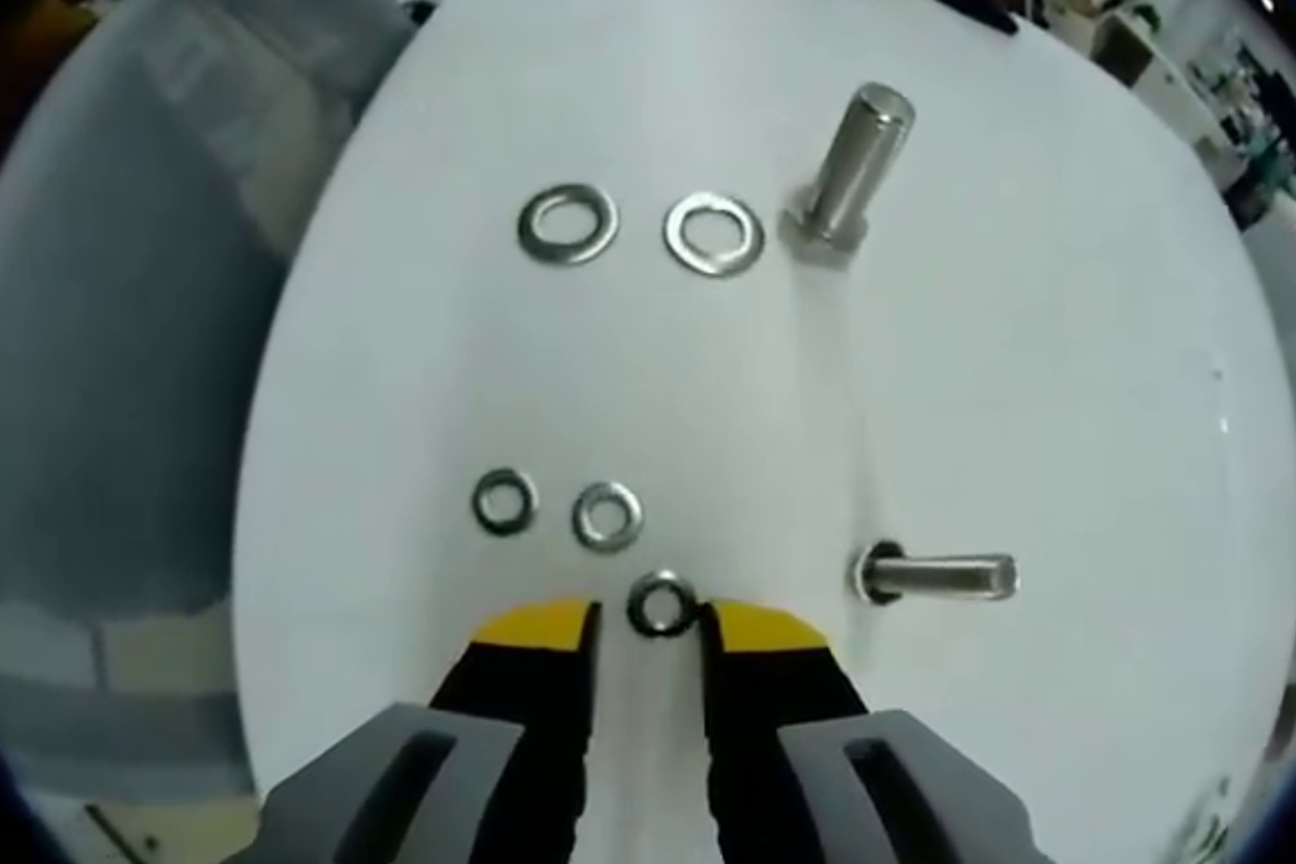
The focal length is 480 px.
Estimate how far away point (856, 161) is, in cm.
11.5
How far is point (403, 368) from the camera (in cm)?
14.2
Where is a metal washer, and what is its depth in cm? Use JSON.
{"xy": [655, 583], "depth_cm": 12.1}
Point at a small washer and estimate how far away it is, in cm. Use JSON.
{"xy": [728, 262], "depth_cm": 15.3}
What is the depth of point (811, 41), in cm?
20.6
